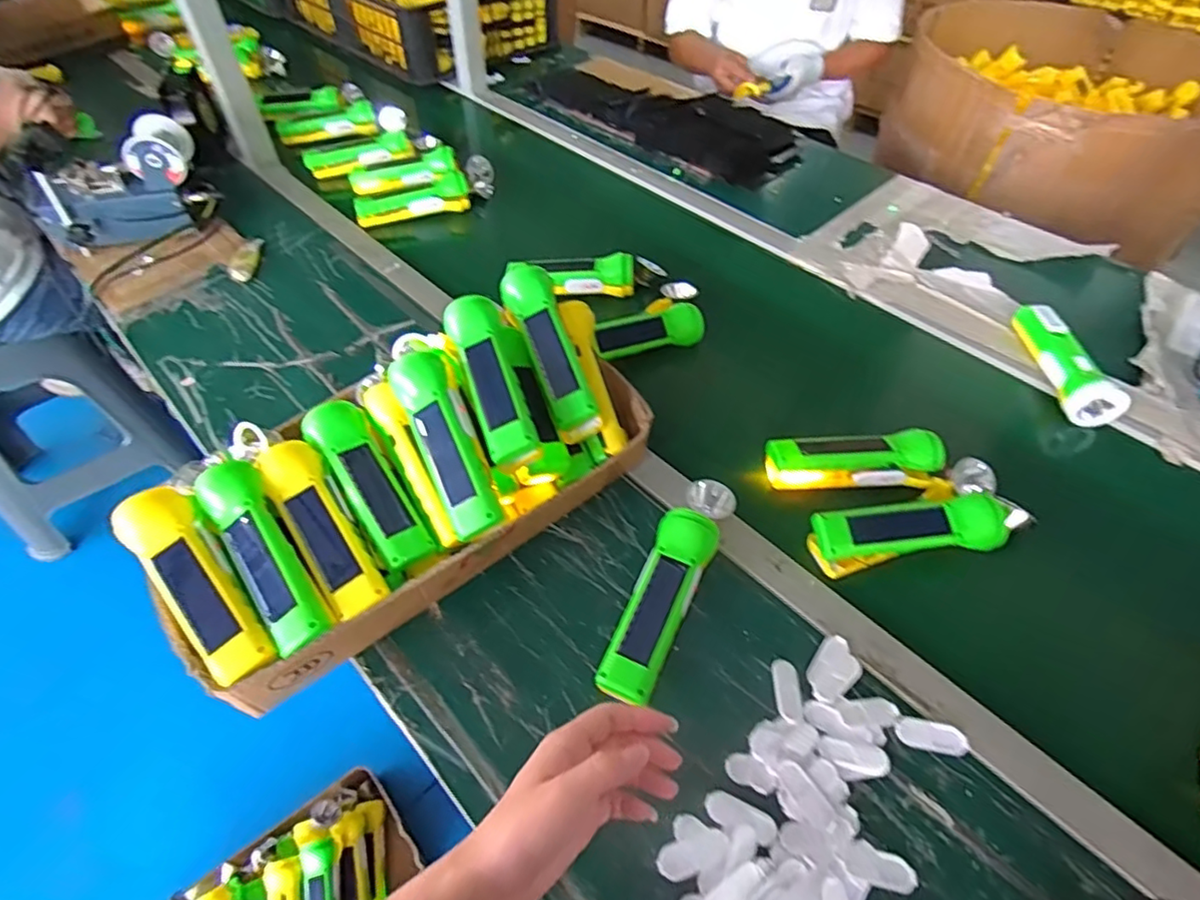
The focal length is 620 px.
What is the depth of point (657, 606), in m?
0.510
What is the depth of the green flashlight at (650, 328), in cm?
74.2
